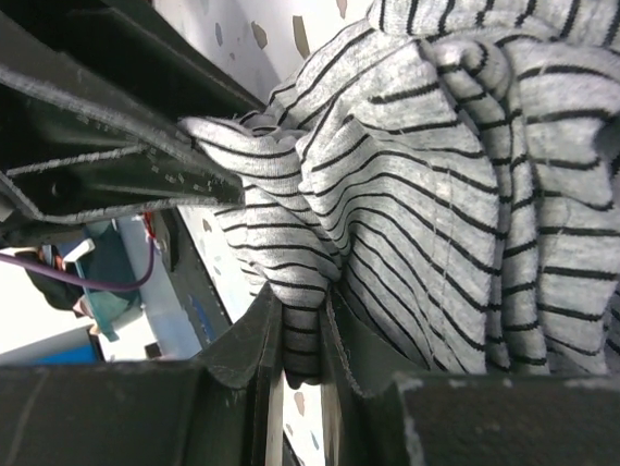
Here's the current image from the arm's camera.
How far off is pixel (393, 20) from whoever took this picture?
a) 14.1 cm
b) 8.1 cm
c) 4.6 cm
b) 8.1 cm
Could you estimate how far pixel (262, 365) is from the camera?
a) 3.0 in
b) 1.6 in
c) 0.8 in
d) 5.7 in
a) 3.0 in
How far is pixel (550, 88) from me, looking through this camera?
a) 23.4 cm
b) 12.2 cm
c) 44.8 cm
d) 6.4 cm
d) 6.4 cm
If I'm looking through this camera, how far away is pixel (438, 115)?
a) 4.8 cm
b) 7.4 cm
b) 7.4 cm
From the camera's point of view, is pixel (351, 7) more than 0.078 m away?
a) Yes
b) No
a) Yes
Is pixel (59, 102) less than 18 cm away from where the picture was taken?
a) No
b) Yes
b) Yes
